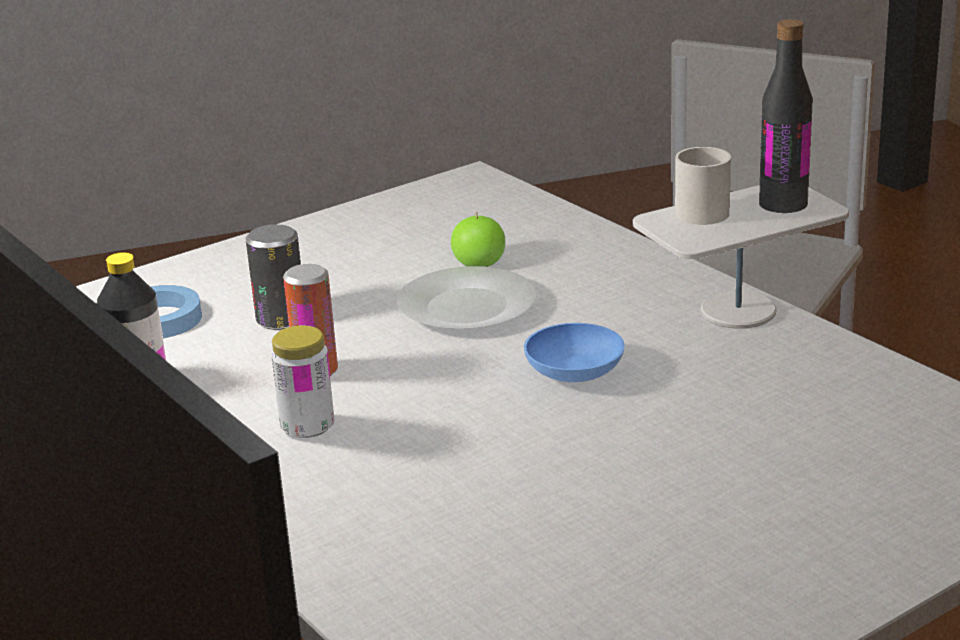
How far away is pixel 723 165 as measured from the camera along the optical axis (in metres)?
1.914

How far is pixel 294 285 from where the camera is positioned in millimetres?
1859

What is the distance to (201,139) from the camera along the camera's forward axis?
4520 millimetres

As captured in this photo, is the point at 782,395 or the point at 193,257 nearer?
the point at 782,395

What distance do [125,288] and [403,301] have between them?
0.377m

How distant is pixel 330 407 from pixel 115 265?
304 mm

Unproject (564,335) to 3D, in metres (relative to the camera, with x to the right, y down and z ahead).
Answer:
(0.103, 0.019, 1.945)

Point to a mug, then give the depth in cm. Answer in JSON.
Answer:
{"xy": [702, 185], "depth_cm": 191.8}

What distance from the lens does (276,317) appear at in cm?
203.0

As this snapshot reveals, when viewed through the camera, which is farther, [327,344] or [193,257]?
[193,257]

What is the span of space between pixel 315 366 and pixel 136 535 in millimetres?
596

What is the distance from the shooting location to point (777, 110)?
74.98 inches

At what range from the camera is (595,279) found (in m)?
2.129

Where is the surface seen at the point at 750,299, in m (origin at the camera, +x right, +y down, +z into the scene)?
(0.345, -0.026, 2.036)

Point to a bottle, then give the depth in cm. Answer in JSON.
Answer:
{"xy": [786, 127], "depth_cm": 191.0}

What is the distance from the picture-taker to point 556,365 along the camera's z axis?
191.4cm

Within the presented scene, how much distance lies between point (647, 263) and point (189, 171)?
103.57 inches

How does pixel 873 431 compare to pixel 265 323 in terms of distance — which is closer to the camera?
pixel 873 431

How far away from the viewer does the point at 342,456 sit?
69.31 inches
